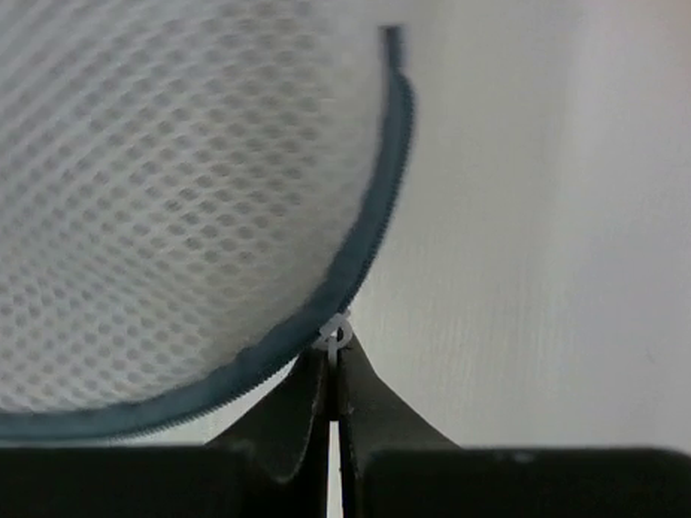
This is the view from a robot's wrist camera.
Camera distance of the point at [258, 347] in inches? 4.5 inches
please estimate depth for the point at [541, 153]
Report lengths in inches. 9.6 inches
How far away does the point at [509, 341] sit from the point where this was shot in inches? 10.0 inches
